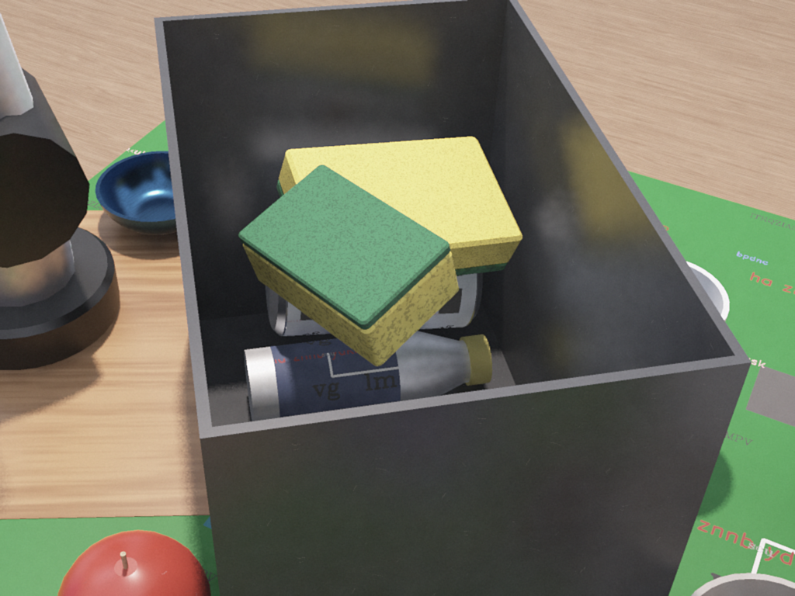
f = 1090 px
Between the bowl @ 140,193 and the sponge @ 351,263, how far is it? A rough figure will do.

Approximately 15 in.

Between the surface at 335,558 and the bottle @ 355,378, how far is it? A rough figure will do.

Approximately 8 in.

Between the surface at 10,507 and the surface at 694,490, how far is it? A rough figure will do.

Approximately 15 in.

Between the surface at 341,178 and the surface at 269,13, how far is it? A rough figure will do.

Approximately 5 in.

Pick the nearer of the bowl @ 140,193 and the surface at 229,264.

It's the surface at 229,264.

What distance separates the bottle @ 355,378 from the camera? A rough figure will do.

About 25 in.

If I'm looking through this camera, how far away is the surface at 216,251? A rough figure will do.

Roughly 27 in from the viewpoint.

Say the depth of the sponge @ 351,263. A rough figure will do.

I'd estimate 19 in.

